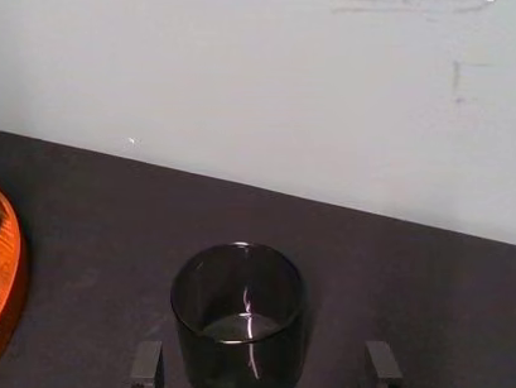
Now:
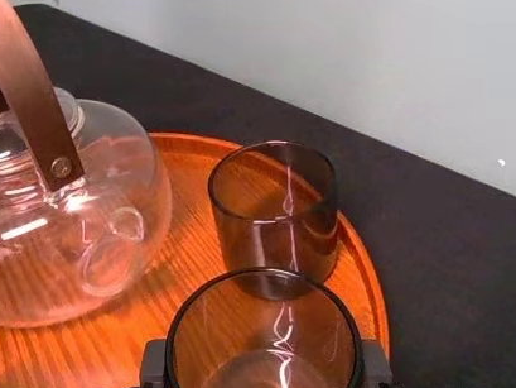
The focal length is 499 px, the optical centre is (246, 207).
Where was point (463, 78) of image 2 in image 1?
[90, 85]
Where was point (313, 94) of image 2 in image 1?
[2, 116]
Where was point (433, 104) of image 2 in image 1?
[80, 107]
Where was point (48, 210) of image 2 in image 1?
out of view
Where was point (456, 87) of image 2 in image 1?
[88, 92]
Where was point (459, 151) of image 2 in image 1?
[108, 138]
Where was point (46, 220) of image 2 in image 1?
out of view
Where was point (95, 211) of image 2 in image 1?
out of view
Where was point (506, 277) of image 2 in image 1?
[125, 213]
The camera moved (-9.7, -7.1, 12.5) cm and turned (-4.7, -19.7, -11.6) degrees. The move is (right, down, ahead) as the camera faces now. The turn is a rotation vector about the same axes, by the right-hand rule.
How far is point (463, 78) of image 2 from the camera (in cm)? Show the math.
In image 1: (90, 85)
Lens distortion: small
With the camera's turn undone = (90, 85) rotated by (4.7, 19.7, 11.6) degrees = (295, 34)
Disparity in x = 295 - 463 = -168 px
Pixels from centre = 295 - 246 = 49 px
Depth = (focal length × move right - pixels from centre × move ahead) / disparity = (499 × (-9.7) - 49 × 12.5) / (-168) = (-4840.3 - 612.5) / (-168) = -5452.8 / (-168) = 32.5 cm
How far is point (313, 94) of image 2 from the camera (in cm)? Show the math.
In image 1: (2, 116)
Lens distortion: small
With the camera's turn undone = (2, 116) rotated by (4.7, 19.7, 11.6) degrees = (211, 56)
Disparity in x = 211 - 313 = -102 px
Pixels from centre = 211 - 246 = -35 px
Depth = (focal length × move right - pixels from centre × move ahead) / disparity = (499 × (-9.7) - (-35) × 12.5) / (-102) = (-4840.3 - (-437.5)) / (-102) = -4402.8 / (-102) = 43.2 cm
